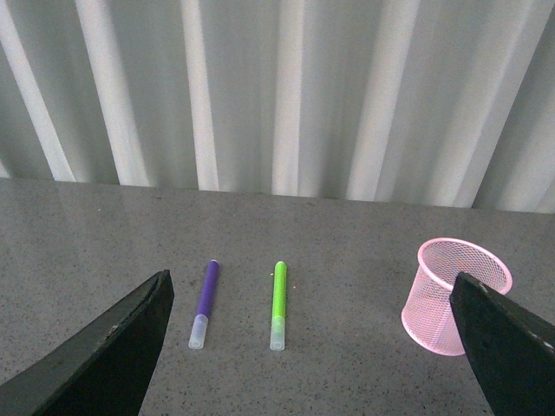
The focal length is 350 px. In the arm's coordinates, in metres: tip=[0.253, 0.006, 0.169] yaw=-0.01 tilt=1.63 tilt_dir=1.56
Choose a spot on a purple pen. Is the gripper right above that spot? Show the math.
Purple pen: at (203, 302)
Spot straight below the gripper: below the image
Offset right in the image ≈ -0.092 m
Offset up in the image ≈ 0.247 m
Image right, in the arm's axes = (cos(yaw), sin(yaw)) = (cos(-0.01), sin(-0.01)) = (1.000, -0.010)
Image up, in the arm's axes = (-sin(yaw), cos(yaw)) = (0.010, 1.000)
Move = offset right · image right + offset up · image up = -0.092 · (1.000, -0.010) + 0.247 · (0.010, 1.000) = (-0.090, 0.248) m
New position = tip + move = (0.253, 0.006) + (-0.090, 0.248) = (0.163, 0.254) m
Distance to move = √((-0.090)² + 0.248²) = 0.264 m
Lined up (within 0.02 m)? 0.264 ≥ 0.02, so no
